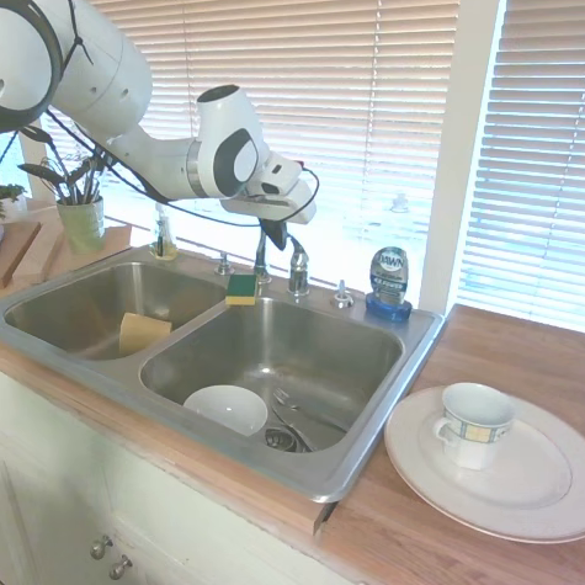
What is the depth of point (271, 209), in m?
0.864
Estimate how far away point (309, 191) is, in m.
0.821
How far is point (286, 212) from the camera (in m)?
0.845
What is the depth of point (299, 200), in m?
0.807
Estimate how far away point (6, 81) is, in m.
0.346
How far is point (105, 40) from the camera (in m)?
0.470
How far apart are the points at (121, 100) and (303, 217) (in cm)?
39.6
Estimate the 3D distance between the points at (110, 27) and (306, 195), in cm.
42.4
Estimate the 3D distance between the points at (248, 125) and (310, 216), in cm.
19.0
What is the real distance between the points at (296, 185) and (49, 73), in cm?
49.5
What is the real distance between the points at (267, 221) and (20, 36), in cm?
60.2
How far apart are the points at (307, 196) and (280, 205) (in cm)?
5.2
